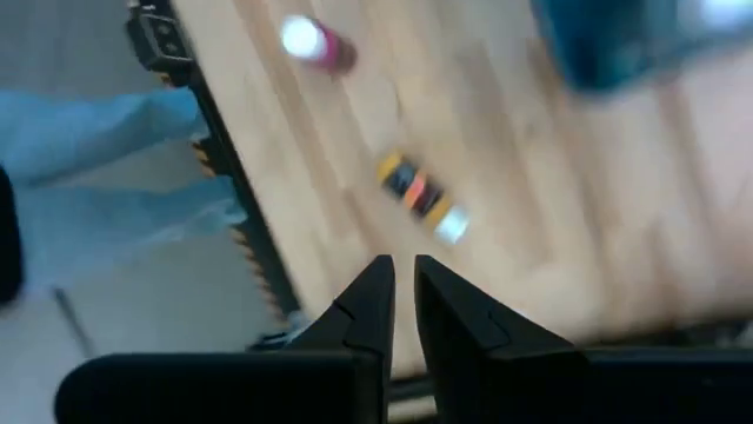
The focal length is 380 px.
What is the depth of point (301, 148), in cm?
39.9
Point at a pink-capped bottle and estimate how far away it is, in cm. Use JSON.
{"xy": [312, 42], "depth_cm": 27.4}
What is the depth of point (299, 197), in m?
0.412
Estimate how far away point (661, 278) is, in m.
0.341
